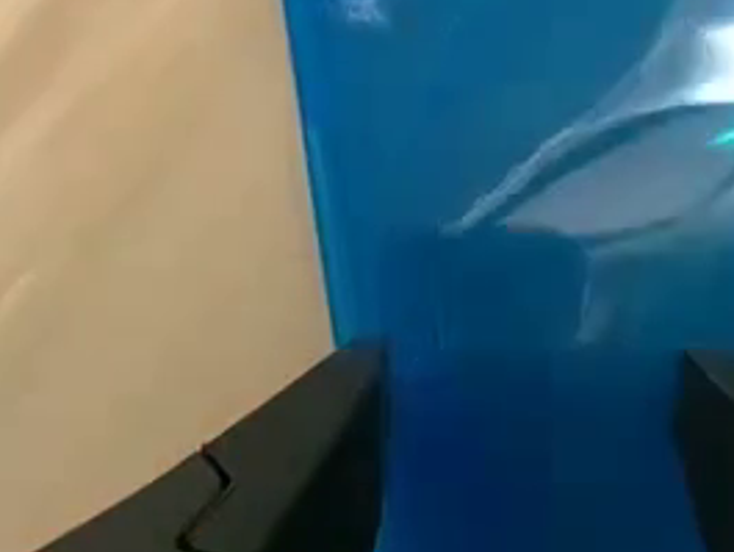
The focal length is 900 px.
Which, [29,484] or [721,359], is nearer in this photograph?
[721,359]

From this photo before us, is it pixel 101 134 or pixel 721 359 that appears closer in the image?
pixel 721 359

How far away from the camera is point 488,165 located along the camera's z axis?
0.113 metres

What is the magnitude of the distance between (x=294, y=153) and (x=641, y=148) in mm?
45

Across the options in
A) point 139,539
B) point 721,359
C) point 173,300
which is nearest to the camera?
point 139,539

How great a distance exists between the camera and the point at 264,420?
8.4cm

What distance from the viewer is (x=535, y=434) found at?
11.1cm

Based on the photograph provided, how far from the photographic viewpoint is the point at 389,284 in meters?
0.115

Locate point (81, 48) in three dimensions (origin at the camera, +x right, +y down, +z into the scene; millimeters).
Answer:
(-38, -31, 125)

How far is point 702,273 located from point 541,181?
2.3 centimetres

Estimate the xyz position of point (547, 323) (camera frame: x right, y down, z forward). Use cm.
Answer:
(2.3, 0.6, 11.1)

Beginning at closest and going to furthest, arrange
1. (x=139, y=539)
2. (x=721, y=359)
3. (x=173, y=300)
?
(x=139, y=539)
(x=721, y=359)
(x=173, y=300)

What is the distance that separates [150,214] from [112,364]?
0.066ft

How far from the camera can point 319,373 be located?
0.315 ft

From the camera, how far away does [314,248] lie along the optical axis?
11.7 centimetres

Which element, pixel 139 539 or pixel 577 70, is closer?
pixel 139 539

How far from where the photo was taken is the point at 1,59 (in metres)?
0.126

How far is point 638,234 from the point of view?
0.110m

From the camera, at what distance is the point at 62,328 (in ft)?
0.406

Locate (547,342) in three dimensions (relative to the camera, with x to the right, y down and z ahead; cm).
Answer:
(2.3, 0.8, 11.1)

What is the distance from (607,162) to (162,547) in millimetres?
73

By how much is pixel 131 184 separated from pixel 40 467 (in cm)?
3.9
